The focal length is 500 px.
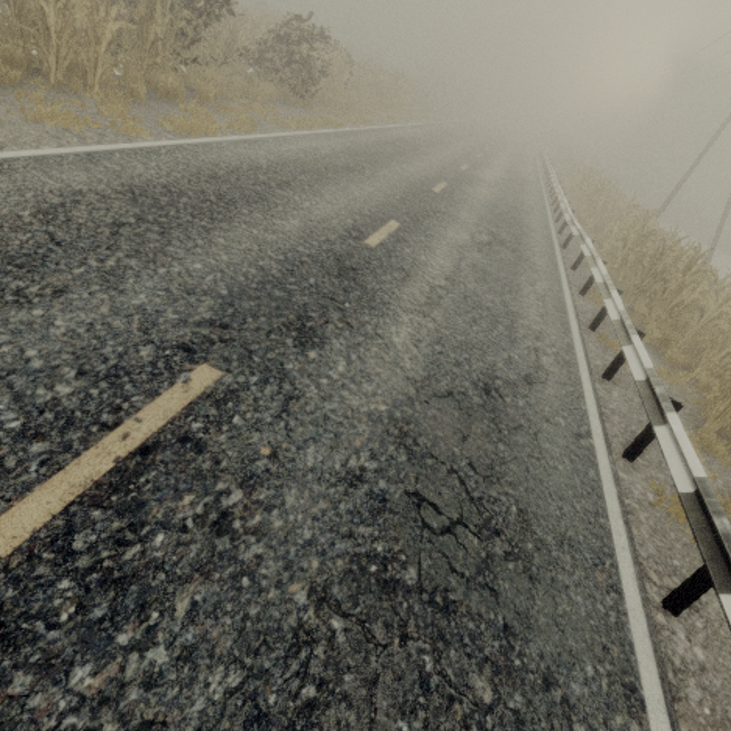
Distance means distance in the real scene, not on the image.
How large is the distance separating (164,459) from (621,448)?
201 inches

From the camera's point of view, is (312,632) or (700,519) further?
(700,519)

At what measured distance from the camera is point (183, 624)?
2.45 m

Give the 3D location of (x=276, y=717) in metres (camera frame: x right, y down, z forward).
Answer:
(-0.37, 1.50, 2.30)

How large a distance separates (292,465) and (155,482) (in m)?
0.85

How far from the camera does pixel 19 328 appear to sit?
3.48 metres

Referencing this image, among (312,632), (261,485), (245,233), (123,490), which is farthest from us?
(245,233)

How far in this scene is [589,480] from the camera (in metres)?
4.84

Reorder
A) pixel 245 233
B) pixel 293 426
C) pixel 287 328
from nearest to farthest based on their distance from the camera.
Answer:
1. pixel 293 426
2. pixel 287 328
3. pixel 245 233

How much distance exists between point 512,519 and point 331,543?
62.3 inches

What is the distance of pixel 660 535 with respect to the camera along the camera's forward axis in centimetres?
486

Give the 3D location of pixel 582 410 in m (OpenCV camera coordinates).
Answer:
(2.65, 0.53, 5.98)

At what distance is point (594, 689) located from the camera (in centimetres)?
307

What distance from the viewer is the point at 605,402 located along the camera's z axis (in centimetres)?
675

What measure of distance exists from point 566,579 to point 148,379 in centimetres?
329

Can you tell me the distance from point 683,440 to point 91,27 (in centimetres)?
1069

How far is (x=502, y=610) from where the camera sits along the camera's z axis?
3224 mm

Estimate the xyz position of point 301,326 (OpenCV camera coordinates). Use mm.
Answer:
(-598, -393, 4817)

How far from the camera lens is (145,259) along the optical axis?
4.73 m

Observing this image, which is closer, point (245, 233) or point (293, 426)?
point (293, 426)

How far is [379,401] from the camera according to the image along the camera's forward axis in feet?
14.3

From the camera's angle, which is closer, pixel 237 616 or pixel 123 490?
pixel 237 616

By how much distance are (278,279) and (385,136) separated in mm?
13534
